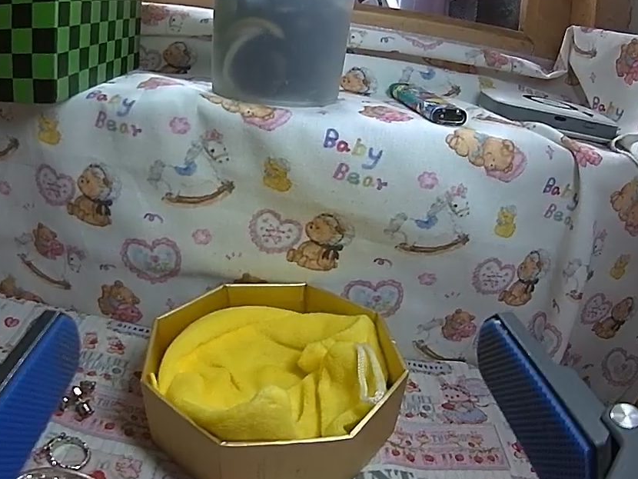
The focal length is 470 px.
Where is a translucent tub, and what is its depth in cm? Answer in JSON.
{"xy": [284, 10], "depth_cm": 23.2}
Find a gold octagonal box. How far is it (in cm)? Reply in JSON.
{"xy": [275, 460], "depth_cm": 15.5}
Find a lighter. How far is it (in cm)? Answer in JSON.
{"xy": [426, 105], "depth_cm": 25.7}
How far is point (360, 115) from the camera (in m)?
0.243
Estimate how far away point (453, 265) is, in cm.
25.1
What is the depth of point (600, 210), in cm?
23.1
